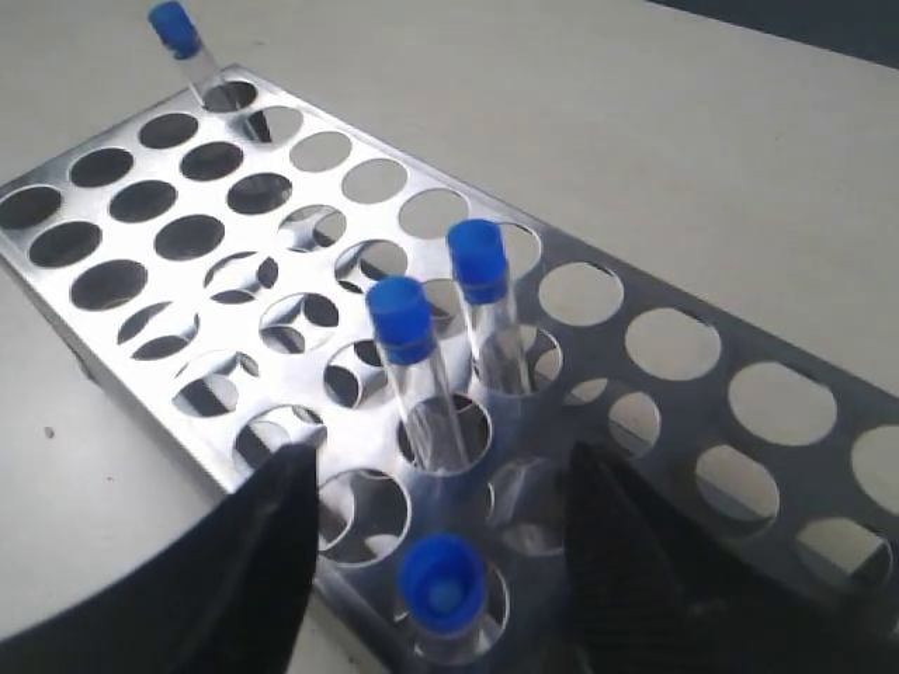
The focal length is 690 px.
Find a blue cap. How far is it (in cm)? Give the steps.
Pixel: (441, 575)
Opposite edges: (401, 584), (485, 584)
Apparent size = 485 - 401 = 84 px
Real size ≈ 1.5 cm
Depth = focal length * real size / apparent size = 690 * 1.5 / 84 = 12.3 cm
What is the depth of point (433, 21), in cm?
46.8
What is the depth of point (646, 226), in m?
0.324
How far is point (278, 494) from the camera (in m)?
0.097
